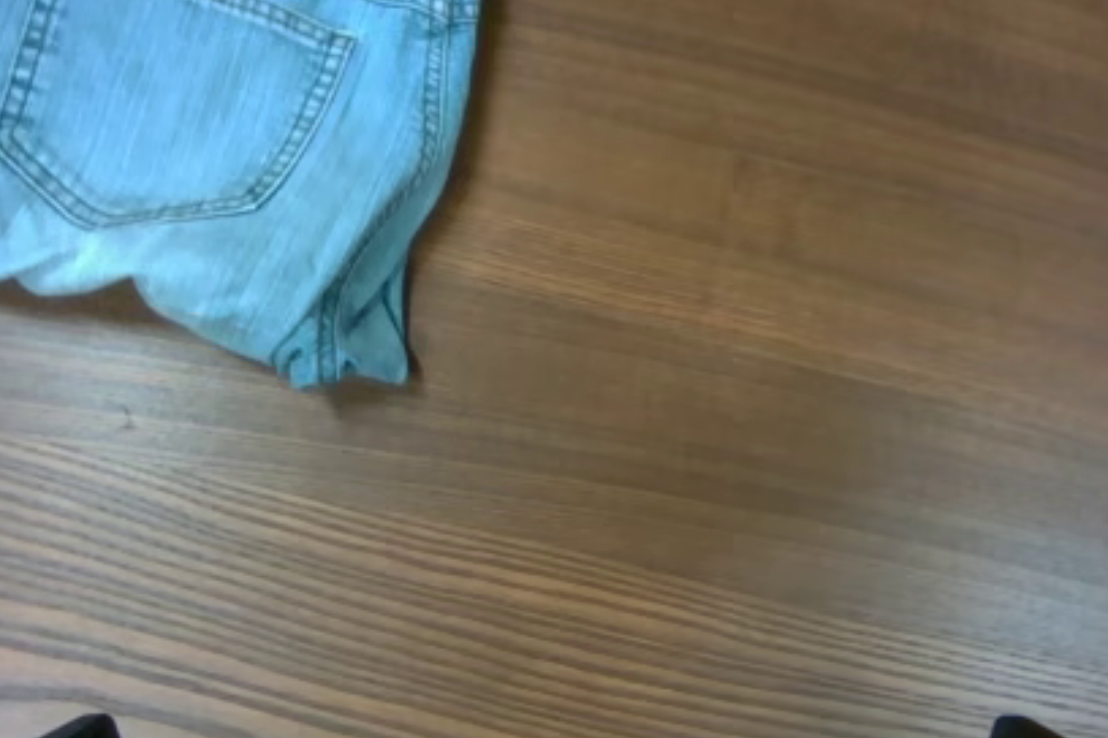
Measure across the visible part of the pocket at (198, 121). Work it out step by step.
True size: about 12.1 cm
Opposite edges: (19, 52), (295, 159)
Size in pixels = sqrt((295 - 19)^2 + (159 - 52)^2) = 296 px
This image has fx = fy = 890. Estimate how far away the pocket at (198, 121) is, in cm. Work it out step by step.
Depth = focal length * true size / size in pixels = 890 * 12.1 / 296 = 36.4 cm
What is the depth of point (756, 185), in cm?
46.1
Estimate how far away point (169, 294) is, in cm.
35.7
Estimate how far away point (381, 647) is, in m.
0.411
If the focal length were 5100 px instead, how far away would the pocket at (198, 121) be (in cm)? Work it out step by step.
Depth = focal length * true size / size in pixels = 5100 * 12.1 / 296 = 208.5 cm
